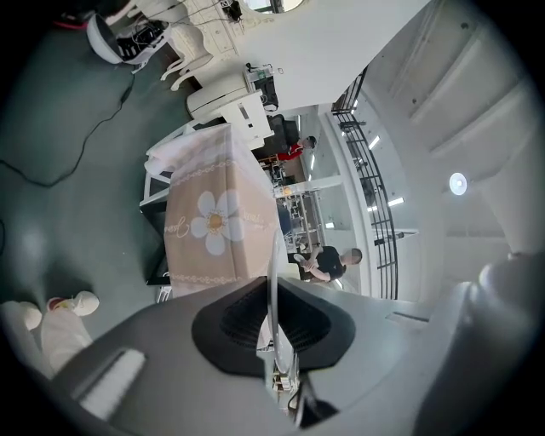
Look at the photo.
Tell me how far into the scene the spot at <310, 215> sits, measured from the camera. I'd say 11.8 feet.
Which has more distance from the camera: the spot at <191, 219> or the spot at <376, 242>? The spot at <376, 242>, by depth.
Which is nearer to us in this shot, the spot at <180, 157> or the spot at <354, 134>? The spot at <180, 157>, it seems.
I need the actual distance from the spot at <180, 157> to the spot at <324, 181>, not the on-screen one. 10.7 feet
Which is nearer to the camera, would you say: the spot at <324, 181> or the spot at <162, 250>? The spot at <162, 250> is the nearer one.
